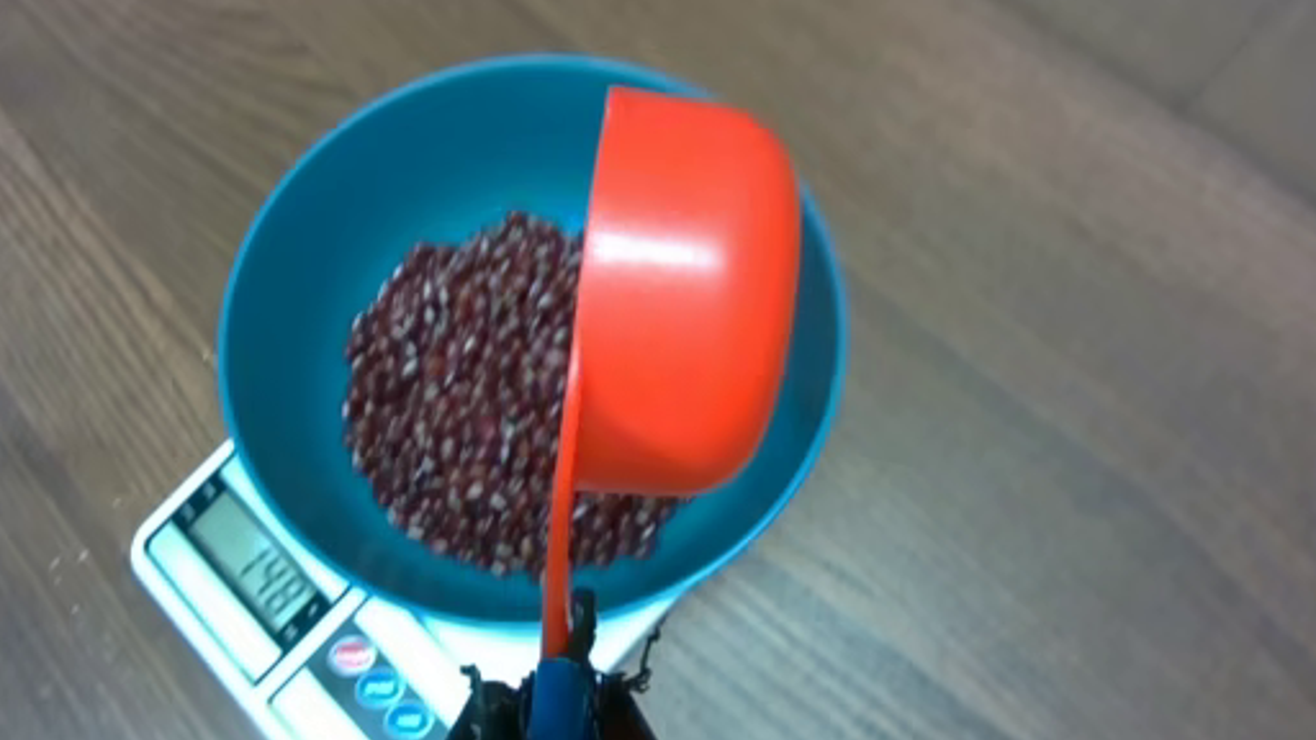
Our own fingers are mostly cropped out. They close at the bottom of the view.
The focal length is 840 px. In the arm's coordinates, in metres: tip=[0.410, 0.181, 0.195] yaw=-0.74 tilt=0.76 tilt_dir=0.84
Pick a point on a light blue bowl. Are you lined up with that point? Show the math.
Light blue bowl: at (466, 147)
Spot straight below the gripper: (583, 715)
Gap right in the image ≈ -0.038 m
Gap up in the image ≈ 0.174 m
Image right, in the arm's axes = (cos(yaw), sin(yaw)) = (cos(-0.74), sin(-0.74)) = (0.738, -0.674)
Image up, in the arm's axes = (-sin(yaw), cos(yaw)) = (0.674, 0.738)
Move = gap right · image right + gap up · image up = -0.038 · (0.738, -0.674) + 0.174 · (0.674, 0.738) = (0.089, 0.154) m
New position = tip + move = (0.410, 0.181) + (0.089, 0.154) = (0.499, 0.335) m
Length of the move = √(0.089² + 0.154²) = 0.178 m
Lined up (within 0.02 m)? 0.178 ≥ 0.02, so no
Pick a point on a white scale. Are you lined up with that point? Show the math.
White scale: at (335, 666)
Spot straight below the gripper: (583, 715)
Gap right in the image ≈ -0.083 m
Gap up in the image ≈ 0.015 m
Image right, in the arm's axes = (cos(yaw), sin(yaw)) = (cos(-0.74), sin(-0.74)) = (0.738, -0.674)
Image up, in the arm's axes = (-sin(yaw), cos(yaw)) = (0.674, 0.738)
Move = gap right · image right + gap up · image up = -0.083 · (0.738, -0.674) + 0.015 · (0.674, 0.738) = (-0.051, 0.067) m
New position = tip + move = (0.410, 0.181) + (-0.051, 0.067) = (0.359, 0.248) m
Length of the move = √((-0.051)² + 0.067²) = 0.084 m
Lined up (within 0.02 m)? 0.084 ≥ 0.02, so no
